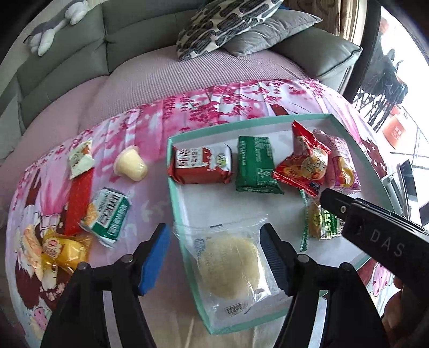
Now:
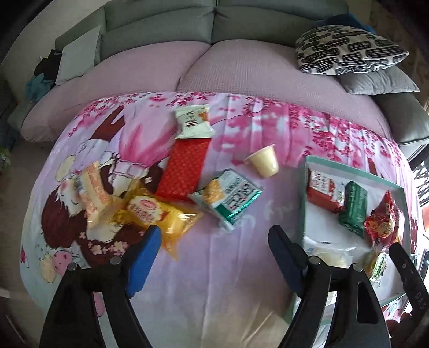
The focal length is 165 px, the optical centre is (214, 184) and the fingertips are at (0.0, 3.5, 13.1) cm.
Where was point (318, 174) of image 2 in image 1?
[186, 150]
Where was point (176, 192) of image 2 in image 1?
[74, 226]
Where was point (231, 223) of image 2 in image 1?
[109, 237]
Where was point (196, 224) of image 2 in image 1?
[92, 247]
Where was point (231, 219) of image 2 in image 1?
[107, 233]
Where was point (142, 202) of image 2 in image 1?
[49, 243]
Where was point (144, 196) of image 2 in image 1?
[50, 237]
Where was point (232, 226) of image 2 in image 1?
[112, 239]
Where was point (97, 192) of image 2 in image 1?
[33, 248]
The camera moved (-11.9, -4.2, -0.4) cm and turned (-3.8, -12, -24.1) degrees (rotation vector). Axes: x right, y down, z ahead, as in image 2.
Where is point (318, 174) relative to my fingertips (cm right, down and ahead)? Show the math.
Match in image 1: (186, 150)
Lens distortion: too large to triangulate
Depth ≈ 20.0 cm
Right of the camera ≈ 14.9 cm
Down from the camera ≈ -1.5 cm
Offset = (right, down, depth) - fingertips = (14.9, -1.5, 20.0) - (0.0, 3.5, 13.1) = (14.9, -5.0, 6.9) cm
Between the fingers? no
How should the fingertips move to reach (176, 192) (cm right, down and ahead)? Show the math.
Match in image 1: (74, 226)
Lens distortion: too large to triangulate
Depth ≈ 21.5 cm
Right of the camera = (x - centre x) * depth / focal length = (176 - 214) * 21.5 / 165 = -5.0 cm
Down from the camera = (y - centre y) * depth / focal length = (192 - 184) * 21.5 / 165 = 1.0 cm
Offset = (right, down, depth) - fingertips = (-5.0, 1.0, 21.5) - (0.0, 3.5, 13.1) = (-5.0, -2.5, 8.4) cm
Between the fingers? no
